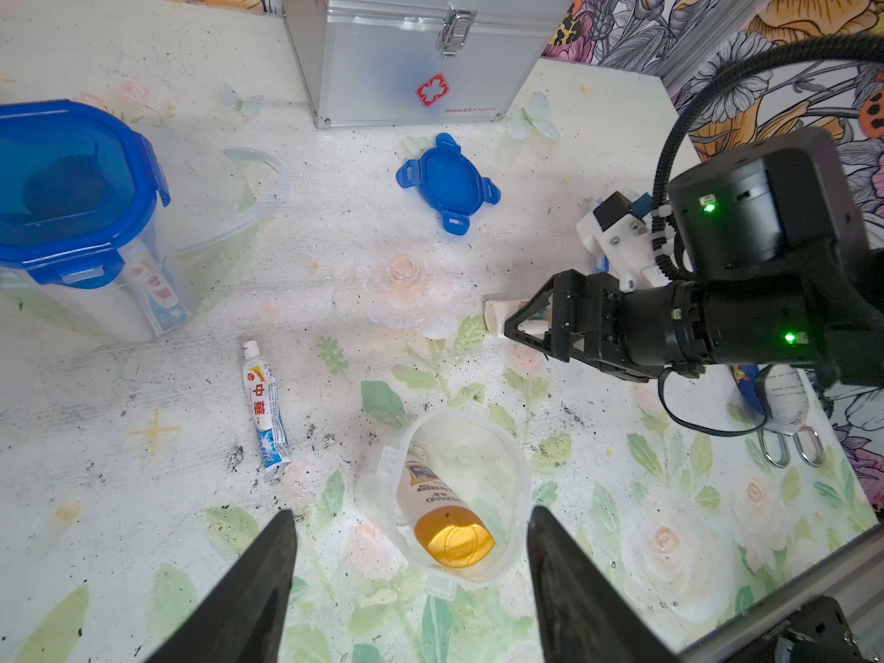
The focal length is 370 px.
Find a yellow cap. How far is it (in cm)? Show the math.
Location: (452, 532)
Edges: (431, 556), (477, 516)
Apparent size = √((477 - 431)² + (556 - 516)²) = 61 px
Physical size ≈ 3.1 cm
Distance from the camera = focal length · physical size / apparent size = 370 · 3.1 / 61 = 18.8 cm
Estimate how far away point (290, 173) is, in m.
0.382
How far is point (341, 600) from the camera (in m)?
0.276
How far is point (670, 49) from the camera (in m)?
0.671
